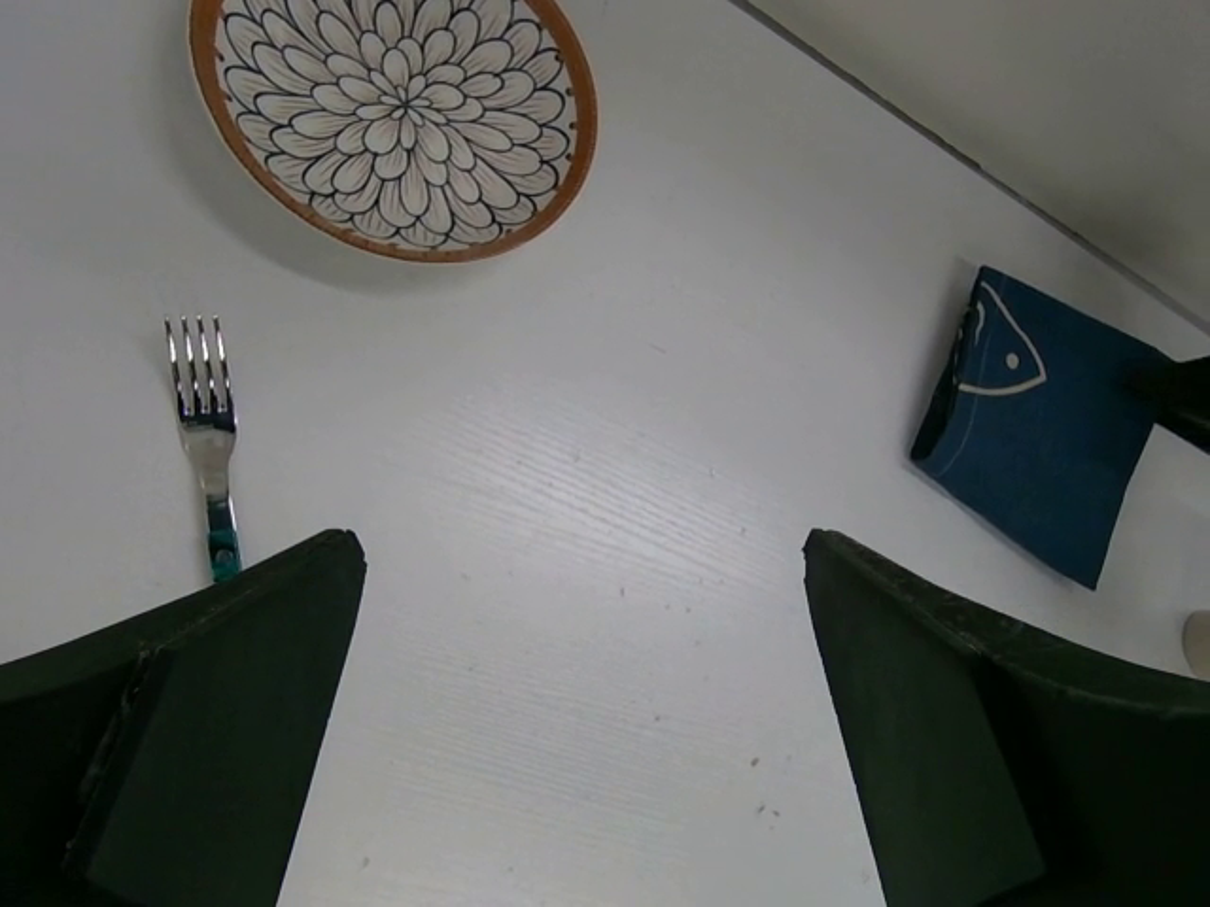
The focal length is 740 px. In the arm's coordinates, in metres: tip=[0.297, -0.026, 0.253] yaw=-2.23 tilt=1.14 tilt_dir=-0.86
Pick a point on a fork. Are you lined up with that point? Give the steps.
Fork: pixel (203, 397)
Where the gripper would land, going straight down: (402, 592)
Offset right in the image: about -0.096 m
Offset up in the image: about 0.089 m
Image right, in the arm's axes = (cos(yaw), sin(yaw)) = (cos(-2.23), sin(-2.23)) = (-0.612, -0.790)
Image up, in the arm's axes = (-sin(yaw), cos(yaw)) = (0.790, -0.612)
Move = offset right * image right + offset up * image up = -0.096 * (-0.612, -0.790) + 0.089 * (0.790, -0.612) = (0.129, 0.021) m
Target = tip + move = (0.297, -0.026) + (0.129, 0.021) = (0.426, -0.005) m
Length of the move = sqrt(0.129^2 + 0.021^2) = 0.131 m
Lined up (within 0.02 m)? 0.131 >= 0.02, so no
